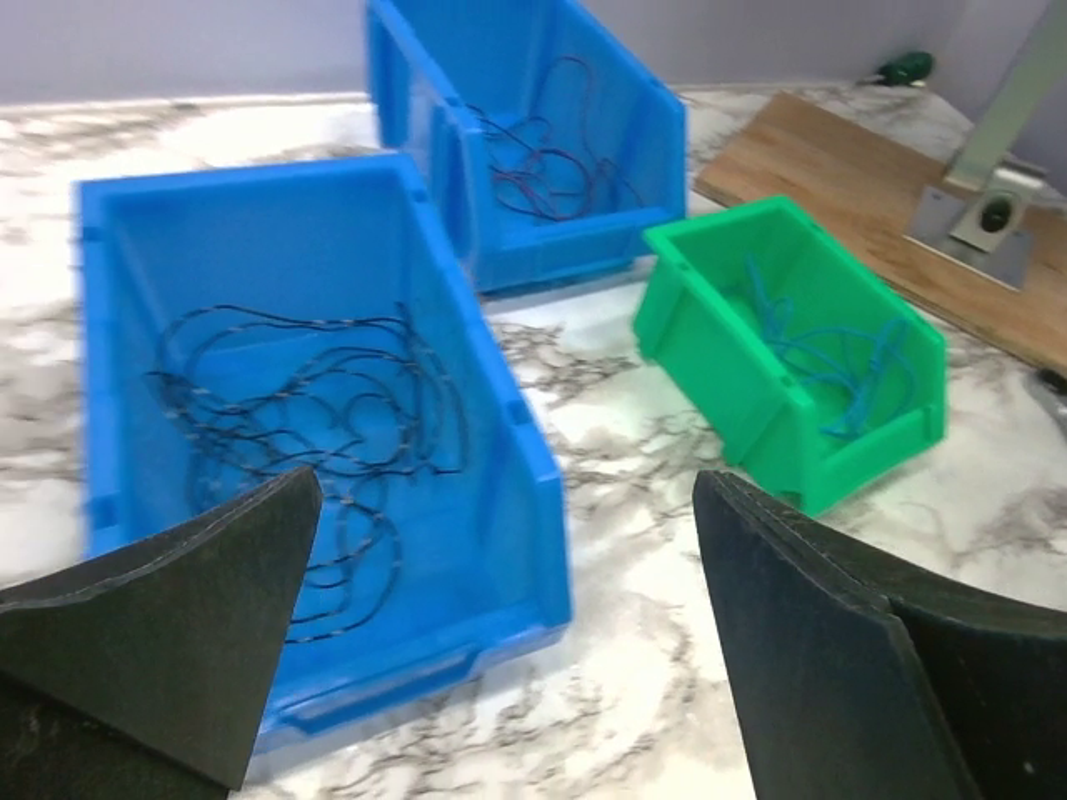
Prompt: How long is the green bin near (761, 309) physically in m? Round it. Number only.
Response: 0.20

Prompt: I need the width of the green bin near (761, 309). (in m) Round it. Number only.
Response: 0.13

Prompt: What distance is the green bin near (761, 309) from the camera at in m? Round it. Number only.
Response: 0.47

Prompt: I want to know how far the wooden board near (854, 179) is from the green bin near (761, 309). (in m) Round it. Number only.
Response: 0.22

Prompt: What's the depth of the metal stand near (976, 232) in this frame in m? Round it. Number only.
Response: 0.53

